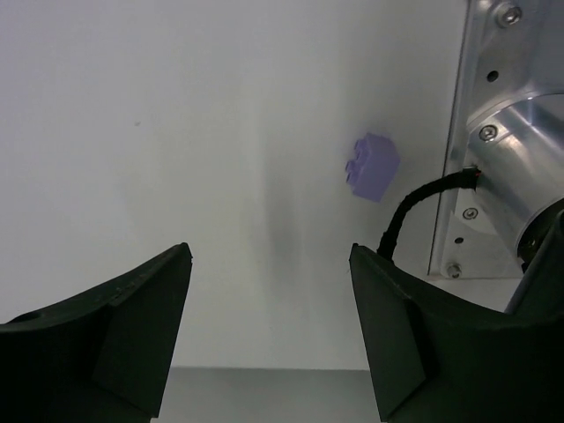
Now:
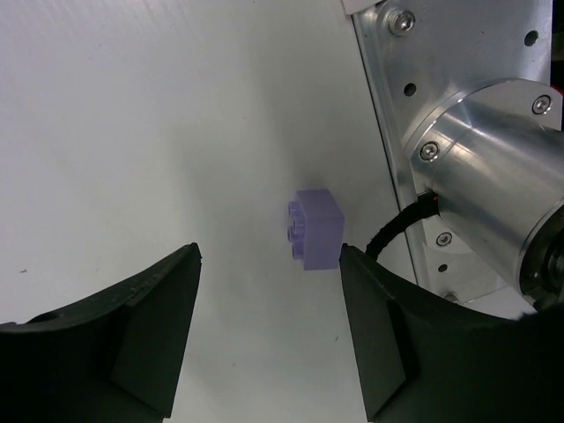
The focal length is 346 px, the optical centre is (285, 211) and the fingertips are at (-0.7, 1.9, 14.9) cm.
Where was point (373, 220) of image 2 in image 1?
[420, 174]
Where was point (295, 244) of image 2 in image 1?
[352, 173]
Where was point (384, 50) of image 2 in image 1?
[485, 36]
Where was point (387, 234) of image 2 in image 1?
[426, 192]
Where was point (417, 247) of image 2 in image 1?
[445, 212]
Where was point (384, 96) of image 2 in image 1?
[469, 75]
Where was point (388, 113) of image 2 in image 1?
[466, 90]
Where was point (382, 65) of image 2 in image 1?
[478, 48]
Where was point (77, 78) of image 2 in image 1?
out of view
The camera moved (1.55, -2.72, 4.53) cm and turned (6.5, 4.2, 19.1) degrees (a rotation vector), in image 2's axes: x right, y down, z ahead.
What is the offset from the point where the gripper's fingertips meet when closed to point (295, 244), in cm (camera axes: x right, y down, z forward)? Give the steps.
In image 1: (352, 173)
Lens distortion: small
With the camera's turn undone = (352, 173) rotated by (-6.5, -4.2, -19.1) degrees = (317, 197)
Disparity in y = 197 - 244 = -47 px
Pixels from centre = 197 - 211 = -14 px
Depth = (focal length * move down - pixels from centre * move ahead) / disparity = (346 * (-2.72) - (-14) * 4.53) / (-47) = (-941.12 - (-63.42)) / (-47) = -877.7 / (-47) = 18.7 cm
Right of the camera = (x - centre x) * depth / focal length = (295 - 285) * 18.7 / 346 = 0.5 cm
Down from the camera = (y - centre y) * depth / focal length = (244 - 211) * 18.7 / 346 = 1.8 cm
Offset = (right, down, depth) - fingertips = (0.5, 1.8, 18.7) - (-0.7, 1.9, 14.9) = (1.2, -0.1, 3.8) cm
Between the fingers? no
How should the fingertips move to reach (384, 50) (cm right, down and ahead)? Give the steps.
In image 1: (485, 36)
Lens distortion: small
With the camera's turn undone = (485, 36) rotated by (-6.5, -4.2, -19.1) degrees = (388, 41)
Disparity in y = 41 - 50 = -9 px, too small to triangulate
Depth: about 15.3 cm
Right of the camera = (x - centre x) * depth / focal length = (384 - 285) * 15.3 / 346 = 4.4 cm
Down from the camera = (y - centre y) * depth / focal length = (50 - 211) * 15.3 / 346 = -7.1 cm
Offset = (right, down, depth) - fingertips = (4.4, -7.1, 15.3) - (-0.7, 1.9, 14.9) = (5.1, -9.0, 0.4) cm
Between the fingers? no
